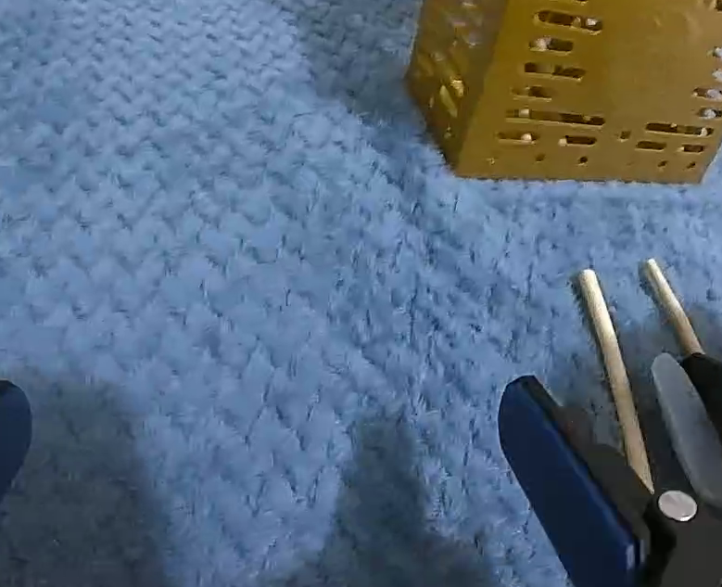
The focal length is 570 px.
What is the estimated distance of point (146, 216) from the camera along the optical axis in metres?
0.186

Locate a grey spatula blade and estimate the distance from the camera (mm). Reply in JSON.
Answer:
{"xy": [691, 431], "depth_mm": 157}

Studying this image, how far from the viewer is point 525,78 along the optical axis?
0.192m

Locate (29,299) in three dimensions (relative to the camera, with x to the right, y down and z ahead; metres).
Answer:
(-0.103, 0.004, 0.158)

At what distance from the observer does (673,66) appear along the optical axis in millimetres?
198

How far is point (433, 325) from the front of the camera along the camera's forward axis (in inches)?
7.12

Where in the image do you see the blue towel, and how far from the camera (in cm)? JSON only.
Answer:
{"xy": [122, 193], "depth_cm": 19.1}

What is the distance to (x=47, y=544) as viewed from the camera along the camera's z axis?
119 mm

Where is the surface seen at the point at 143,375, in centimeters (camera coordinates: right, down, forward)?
(-6.1, 2.4, 15.3)

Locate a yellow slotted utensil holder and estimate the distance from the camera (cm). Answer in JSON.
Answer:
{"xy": [586, 33], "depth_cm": 18.0}

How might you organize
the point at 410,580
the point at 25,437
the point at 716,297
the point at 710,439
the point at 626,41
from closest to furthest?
the point at 25,437 < the point at 410,580 < the point at 710,439 < the point at 626,41 < the point at 716,297

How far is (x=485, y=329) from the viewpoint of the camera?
183 millimetres

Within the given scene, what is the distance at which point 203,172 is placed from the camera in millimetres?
204

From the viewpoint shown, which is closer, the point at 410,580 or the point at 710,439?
the point at 410,580

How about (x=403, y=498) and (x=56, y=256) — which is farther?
(x=56, y=256)

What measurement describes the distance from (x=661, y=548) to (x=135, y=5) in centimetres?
33.5

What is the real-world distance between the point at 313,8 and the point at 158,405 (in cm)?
24.4

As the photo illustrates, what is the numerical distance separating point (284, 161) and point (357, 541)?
140 mm

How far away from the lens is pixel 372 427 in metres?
0.157

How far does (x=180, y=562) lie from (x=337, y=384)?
0.066 m
